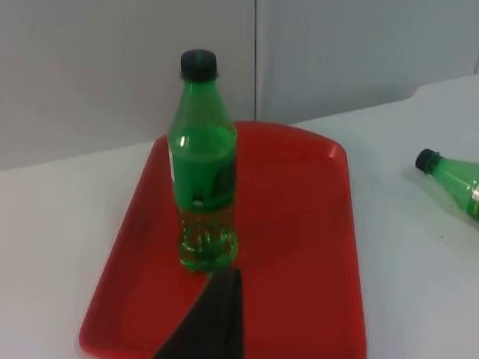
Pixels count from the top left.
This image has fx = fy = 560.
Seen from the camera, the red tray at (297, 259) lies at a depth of 59.1 centimetres.
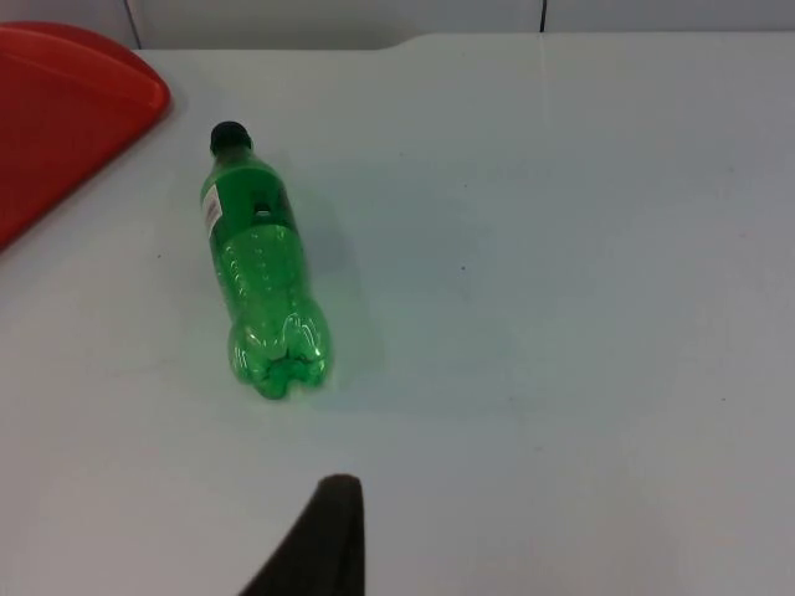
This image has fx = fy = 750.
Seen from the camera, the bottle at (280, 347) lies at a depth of 43.3 centimetres.
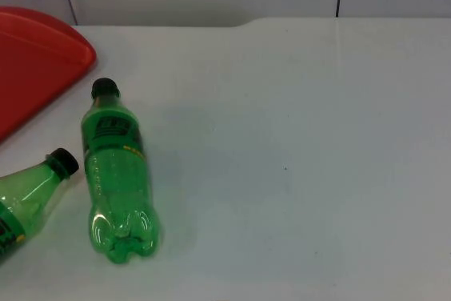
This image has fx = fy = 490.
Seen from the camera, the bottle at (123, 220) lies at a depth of 43.5 centimetres.
